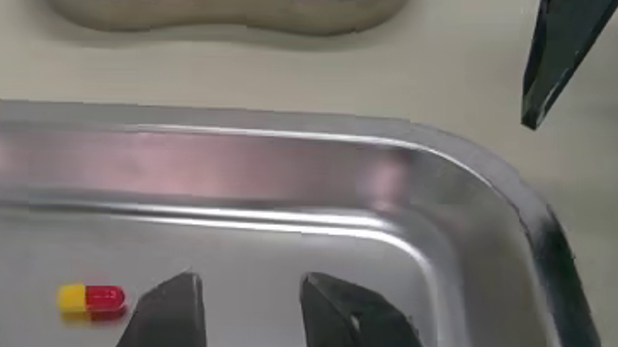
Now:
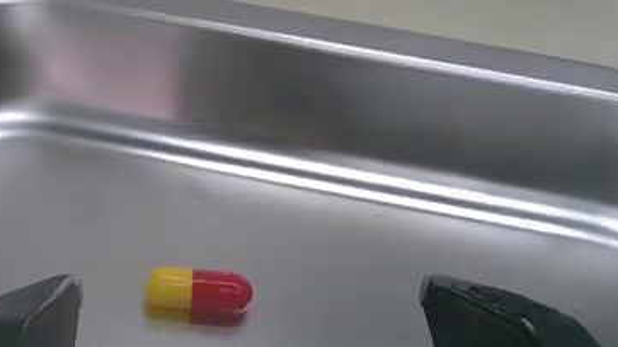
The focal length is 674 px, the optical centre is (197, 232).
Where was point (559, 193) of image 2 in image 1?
[345, 204]
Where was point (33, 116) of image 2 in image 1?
out of view
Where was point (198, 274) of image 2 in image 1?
[88, 288]
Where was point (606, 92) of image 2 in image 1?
[356, 135]
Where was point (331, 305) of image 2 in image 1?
hidden
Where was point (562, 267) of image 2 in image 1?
[343, 256]
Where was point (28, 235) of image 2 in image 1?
out of view
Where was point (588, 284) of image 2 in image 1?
[360, 266]
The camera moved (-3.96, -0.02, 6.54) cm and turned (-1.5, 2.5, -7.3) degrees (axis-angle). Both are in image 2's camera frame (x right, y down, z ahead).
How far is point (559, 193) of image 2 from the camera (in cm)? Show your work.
In image 1: (345, 204)
Lens distortion: small
With the camera's turn undone = (345, 204) rotated by (1.5, -2.5, 7.3) degrees = (318, 204)
Shift in x = 318 − 559 = -241 px
Pixels from centre = 318 − 197 = 121 px
Depth = (focal length × move right − pixels from centre × move ahead) / shift = (674 × (-3.96) − 121 × 6.54) / (-241) = (-2669.04 − 791.34) / (-241) = -3460.38 / (-241) = 14.4 cm
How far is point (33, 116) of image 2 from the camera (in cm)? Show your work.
In image 1: out of view, so can't triangulate
Depth by eye ≈ 14.7 cm
